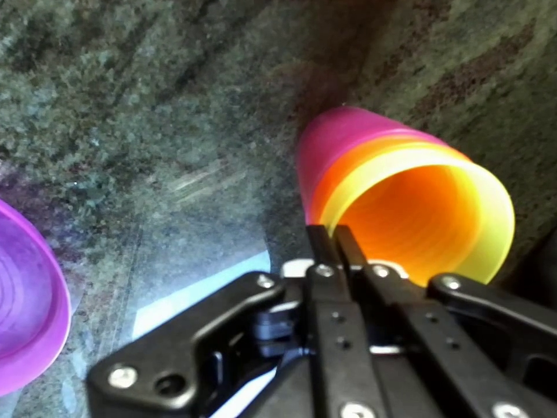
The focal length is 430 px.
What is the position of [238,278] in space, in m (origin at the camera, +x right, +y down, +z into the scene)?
(-0.011, 0.020, 0.121)

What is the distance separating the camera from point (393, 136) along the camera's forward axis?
176 mm

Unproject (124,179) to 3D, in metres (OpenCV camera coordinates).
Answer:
(-0.097, -0.019, 0.262)

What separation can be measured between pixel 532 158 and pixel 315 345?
281 millimetres

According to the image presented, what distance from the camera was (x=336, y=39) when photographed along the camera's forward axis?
9.73 inches

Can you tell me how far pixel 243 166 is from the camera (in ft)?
0.893

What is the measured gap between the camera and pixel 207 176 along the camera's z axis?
0.271 metres

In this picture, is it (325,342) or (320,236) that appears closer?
(325,342)

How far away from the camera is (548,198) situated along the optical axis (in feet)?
1.067

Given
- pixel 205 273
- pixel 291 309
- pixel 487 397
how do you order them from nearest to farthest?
pixel 487 397 < pixel 291 309 < pixel 205 273

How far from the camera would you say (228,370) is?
11.0 cm

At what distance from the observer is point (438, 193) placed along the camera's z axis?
208 millimetres

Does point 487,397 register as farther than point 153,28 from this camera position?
No

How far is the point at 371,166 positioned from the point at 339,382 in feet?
0.322

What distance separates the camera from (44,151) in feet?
0.805

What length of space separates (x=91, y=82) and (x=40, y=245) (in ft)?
0.362

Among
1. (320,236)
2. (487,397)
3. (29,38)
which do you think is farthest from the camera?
(29,38)

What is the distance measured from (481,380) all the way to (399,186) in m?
0.173

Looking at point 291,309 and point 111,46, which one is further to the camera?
point 111,46

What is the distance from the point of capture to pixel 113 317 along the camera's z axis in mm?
308

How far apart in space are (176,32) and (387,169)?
0.476 feet

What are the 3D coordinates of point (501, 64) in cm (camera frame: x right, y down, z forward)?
(13.6, -8.9, 27.2)

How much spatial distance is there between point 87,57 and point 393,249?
194 mm
